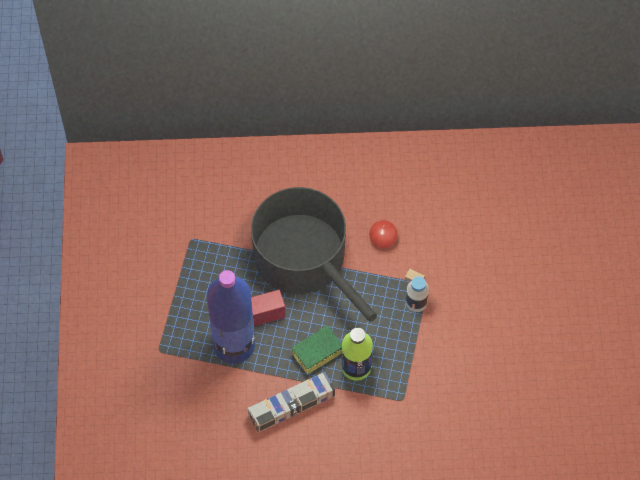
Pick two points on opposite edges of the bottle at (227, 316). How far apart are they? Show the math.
Physical span ≈ 8.4 cm
Edge pixels: (210, 319), (252, 314)
Span in pixels = √((252 - 210)² + (319 - 314)²) = 42 px
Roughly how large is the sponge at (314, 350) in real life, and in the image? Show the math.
Physical span ≈ 9.5 cm
Edge pixels: (298, 361), (336, 337)
Span in pixels = √((336 - 298)² + (361 - 337)²) = 45 px
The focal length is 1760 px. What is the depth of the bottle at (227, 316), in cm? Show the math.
Distance = focal length · physical span / span in pixels = 1760 · 8.4 / 42 = 352.0 cm
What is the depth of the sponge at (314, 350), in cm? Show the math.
Distance = focal length · physical span / span in pixels = 1760 · 9.5 / 45 = 371.6 cm
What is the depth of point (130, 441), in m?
3.585
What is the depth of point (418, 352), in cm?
367.7
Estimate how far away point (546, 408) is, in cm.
361.7
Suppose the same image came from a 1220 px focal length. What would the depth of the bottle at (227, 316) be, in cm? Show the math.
Distance = focal length · physical span / span in pixels = 1220 · 8.4 / 42 = 244.0 cm
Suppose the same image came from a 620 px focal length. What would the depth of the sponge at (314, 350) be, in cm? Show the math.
Distance = focal length · physical span / span in pixels = 620 · 9.5 / 45 = 130.9 cm
